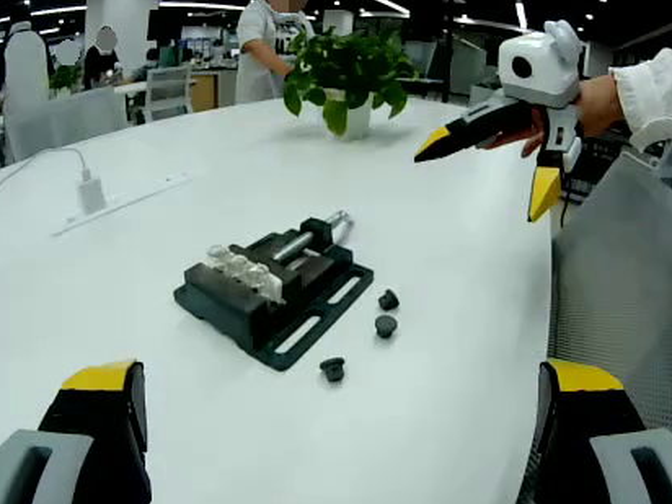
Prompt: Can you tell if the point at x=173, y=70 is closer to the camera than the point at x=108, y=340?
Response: Nope.

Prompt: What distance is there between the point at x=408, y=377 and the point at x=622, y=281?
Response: Best guess: 24.4 cm.

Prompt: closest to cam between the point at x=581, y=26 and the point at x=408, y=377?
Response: The point at x=408, y=377 is nearer.

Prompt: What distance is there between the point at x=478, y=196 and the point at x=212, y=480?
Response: It's about 57.1 cm.

